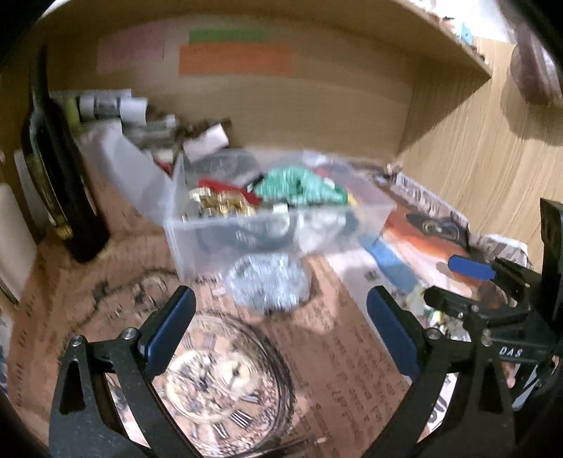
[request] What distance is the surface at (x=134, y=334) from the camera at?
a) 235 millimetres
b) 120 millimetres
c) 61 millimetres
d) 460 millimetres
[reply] c) 61 millimetres
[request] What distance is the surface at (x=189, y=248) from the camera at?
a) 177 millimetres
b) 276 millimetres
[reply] a) 177 millimetres
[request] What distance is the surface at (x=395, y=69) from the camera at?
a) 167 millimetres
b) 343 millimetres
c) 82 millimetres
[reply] b) 343 millimetres
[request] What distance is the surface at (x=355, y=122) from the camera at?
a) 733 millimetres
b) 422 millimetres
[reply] b) 422 millimetres
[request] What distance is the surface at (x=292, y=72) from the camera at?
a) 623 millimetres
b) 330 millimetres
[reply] b) 330 millimetres
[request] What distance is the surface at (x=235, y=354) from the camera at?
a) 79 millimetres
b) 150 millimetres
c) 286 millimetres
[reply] b) 150 millimetres
